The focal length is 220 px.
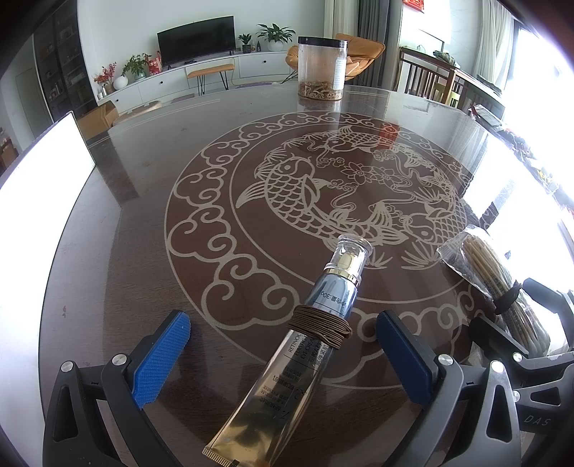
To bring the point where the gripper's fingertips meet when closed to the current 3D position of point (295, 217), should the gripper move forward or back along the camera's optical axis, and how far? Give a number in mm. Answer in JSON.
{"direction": "forward", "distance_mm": 30}

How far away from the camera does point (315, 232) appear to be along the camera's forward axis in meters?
0.15

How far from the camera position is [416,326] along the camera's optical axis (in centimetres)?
11.2

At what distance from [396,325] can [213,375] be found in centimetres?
9.6

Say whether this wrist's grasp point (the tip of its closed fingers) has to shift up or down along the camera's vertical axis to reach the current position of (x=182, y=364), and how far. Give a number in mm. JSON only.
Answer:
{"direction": "down", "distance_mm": 30}

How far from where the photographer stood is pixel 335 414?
0.09 m

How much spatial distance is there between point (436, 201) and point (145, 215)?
27.2 cm

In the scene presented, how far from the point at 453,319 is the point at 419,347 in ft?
0.24

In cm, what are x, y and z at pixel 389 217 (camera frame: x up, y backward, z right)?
(2.4, -16.2, 8.7)

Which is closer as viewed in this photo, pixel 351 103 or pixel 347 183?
pixel 347 183

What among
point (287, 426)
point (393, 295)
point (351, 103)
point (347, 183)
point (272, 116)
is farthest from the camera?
point (351, 103)

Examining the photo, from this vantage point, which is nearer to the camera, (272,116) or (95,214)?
(95,214)

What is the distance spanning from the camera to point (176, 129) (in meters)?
0.26

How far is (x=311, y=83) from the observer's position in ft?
0.97

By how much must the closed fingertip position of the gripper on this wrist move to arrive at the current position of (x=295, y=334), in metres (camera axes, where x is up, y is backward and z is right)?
(-0.003, 0.040, 0.006)

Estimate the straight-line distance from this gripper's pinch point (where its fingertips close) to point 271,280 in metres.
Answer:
0.02

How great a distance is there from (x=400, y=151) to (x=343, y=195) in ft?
0.43

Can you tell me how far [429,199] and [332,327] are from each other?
0.17 meters

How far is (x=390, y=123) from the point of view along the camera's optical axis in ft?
0.91

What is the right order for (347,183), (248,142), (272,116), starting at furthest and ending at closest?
1. (272,116)
2. (248,142)
3. (347,183)

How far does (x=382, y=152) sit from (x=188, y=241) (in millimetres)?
225

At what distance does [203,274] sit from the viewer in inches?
5.27

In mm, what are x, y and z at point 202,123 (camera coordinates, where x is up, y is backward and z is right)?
(175, -262, -112)

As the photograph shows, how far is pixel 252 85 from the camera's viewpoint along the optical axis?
6.060 ft

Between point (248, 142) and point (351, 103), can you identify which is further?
point (351, 103)

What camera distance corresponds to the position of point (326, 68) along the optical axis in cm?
26.6

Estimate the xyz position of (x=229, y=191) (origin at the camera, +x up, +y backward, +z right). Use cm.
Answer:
(4.7, -17.6, -4.4)
